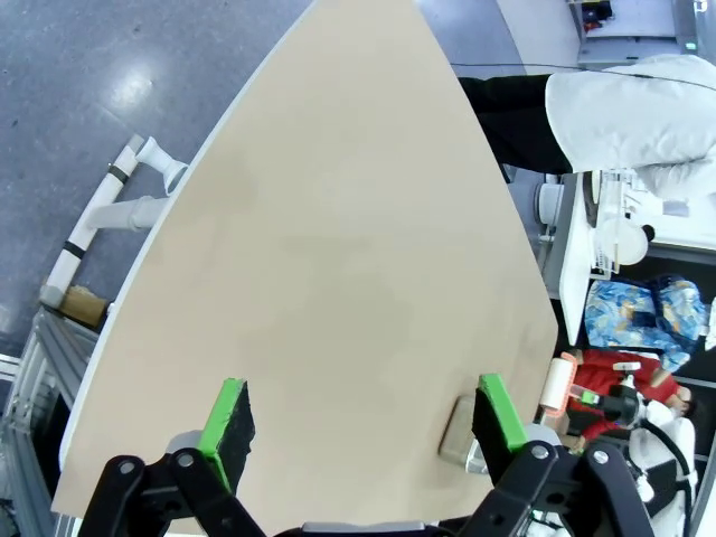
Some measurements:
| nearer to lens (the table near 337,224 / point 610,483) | point 610,483 |
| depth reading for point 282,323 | 0.32 m |
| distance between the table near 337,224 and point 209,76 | 0.98 m |
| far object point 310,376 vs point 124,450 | point 310,376 |
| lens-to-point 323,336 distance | 0.36 m |
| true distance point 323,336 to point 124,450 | 0.20 m |
